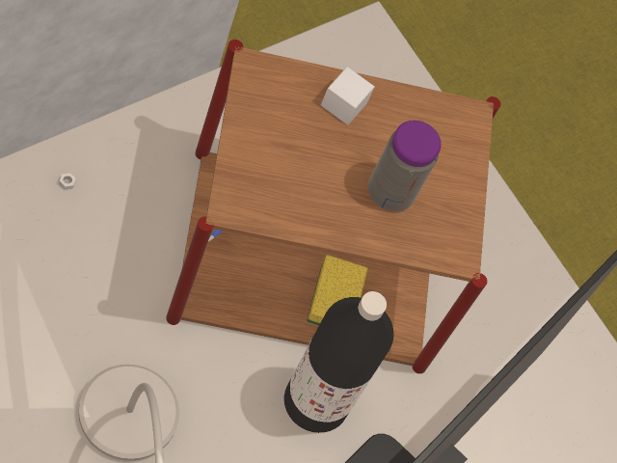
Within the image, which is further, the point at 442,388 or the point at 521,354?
the point at 442,388

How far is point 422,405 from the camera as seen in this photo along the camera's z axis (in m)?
2.258

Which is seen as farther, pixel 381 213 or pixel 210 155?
pixel 210 155

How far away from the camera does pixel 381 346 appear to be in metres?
2.005

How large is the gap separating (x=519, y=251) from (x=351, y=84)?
1.480 ft

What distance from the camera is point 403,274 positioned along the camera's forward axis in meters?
2.332

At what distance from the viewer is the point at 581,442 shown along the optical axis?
2283 millimetres

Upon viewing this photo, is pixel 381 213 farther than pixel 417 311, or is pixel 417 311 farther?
pixel 417 311

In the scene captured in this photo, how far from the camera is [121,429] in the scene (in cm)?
213.6

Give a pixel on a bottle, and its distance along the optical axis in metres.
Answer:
(339, 362), 2.014 metres

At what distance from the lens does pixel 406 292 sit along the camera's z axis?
2.320 meters

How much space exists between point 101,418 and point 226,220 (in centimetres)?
32.3

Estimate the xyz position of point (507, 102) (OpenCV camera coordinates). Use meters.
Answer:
(0.390, -0.252, 3.331)

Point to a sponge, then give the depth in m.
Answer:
(335, 285), 2.268 m

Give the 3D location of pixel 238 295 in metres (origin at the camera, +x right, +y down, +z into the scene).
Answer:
(-0.093, 0.085, 2.265)

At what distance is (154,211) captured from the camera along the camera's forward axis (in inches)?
90.77

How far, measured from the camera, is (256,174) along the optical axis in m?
2.046

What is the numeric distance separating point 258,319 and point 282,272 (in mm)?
80

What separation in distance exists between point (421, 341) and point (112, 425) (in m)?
0.439
